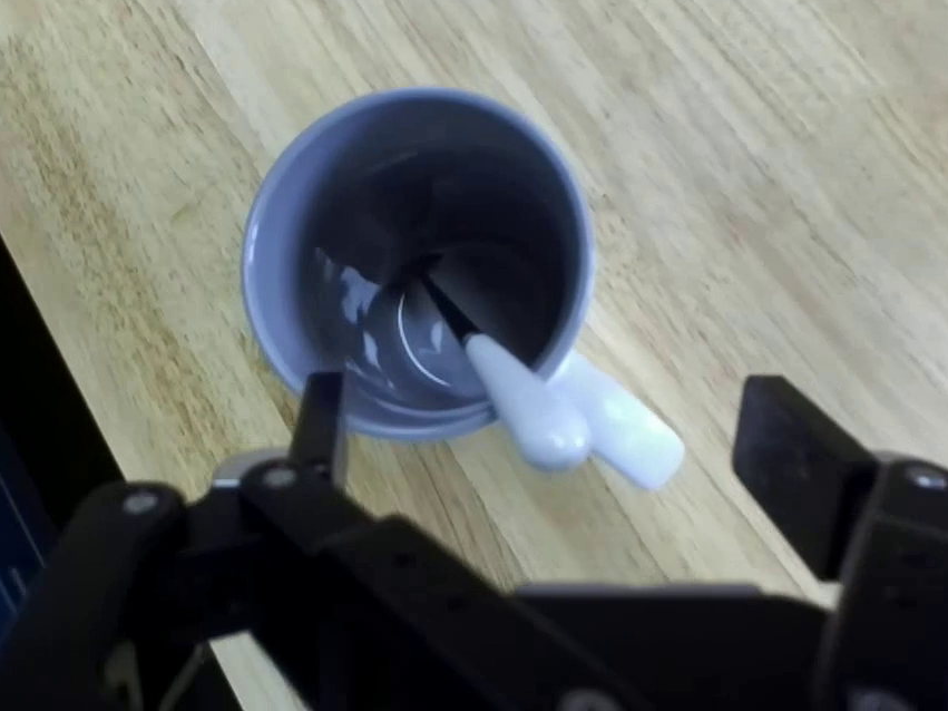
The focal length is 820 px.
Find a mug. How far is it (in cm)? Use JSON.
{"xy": [422, 174], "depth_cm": 23.9}
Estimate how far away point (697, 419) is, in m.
0.29
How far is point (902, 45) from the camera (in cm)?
29.3
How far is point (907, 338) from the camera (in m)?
0.28
